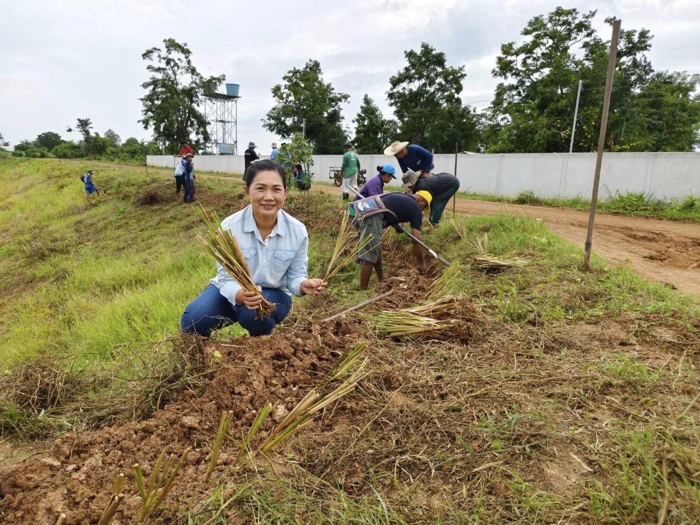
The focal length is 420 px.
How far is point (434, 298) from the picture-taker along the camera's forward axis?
3.23 metres

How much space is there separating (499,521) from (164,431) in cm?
122

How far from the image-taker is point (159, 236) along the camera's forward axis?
30.4ft

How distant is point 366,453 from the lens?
5.04 feet

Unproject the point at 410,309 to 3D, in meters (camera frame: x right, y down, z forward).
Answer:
(0.41, 0.31, 2.80)

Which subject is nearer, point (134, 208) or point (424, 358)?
point (424, 358)

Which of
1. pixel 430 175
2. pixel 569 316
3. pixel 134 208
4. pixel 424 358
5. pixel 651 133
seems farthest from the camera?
pixel 651 133

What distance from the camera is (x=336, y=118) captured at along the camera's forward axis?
3173 centimetres

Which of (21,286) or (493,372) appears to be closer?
(493,372)

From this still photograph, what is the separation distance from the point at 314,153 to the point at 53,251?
2497 cm

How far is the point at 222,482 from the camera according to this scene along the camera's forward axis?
1.36 m

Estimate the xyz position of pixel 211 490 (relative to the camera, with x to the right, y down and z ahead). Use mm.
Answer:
(-442, 730, 1332)

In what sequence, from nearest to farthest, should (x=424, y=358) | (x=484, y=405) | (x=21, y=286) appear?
(x=484, y=405), (x=424, y=358), (x=21, y=286)

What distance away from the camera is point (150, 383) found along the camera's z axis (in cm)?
199

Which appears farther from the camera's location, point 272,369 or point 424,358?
point 424,358

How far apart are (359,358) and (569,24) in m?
21.8

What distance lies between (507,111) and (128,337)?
20051 millimetres

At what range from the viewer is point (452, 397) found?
1885 millimetres

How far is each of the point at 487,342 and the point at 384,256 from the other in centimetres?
307

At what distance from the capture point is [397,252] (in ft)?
17.9

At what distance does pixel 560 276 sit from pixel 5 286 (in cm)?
931

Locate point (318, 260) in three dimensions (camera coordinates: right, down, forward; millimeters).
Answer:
(-423, -33, 5590)

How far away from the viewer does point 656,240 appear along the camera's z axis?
6.36m
